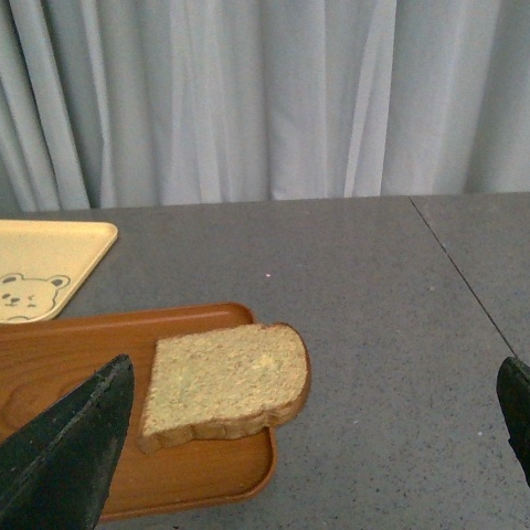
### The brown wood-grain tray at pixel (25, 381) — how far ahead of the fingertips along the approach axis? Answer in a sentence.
The brown wood-grain tray at pixel (25, 381) lies ahead of the gripper tips, along the gripper axis, by 22.3cm.

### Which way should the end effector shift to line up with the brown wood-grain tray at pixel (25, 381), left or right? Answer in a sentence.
Horizontally, the brown wood-grain tray at pixel (25, 381) is offset from the gripper to the left.

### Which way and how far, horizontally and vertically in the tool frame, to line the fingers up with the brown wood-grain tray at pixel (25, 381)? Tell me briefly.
Go 24.5cm to the left and 22.3cm down.

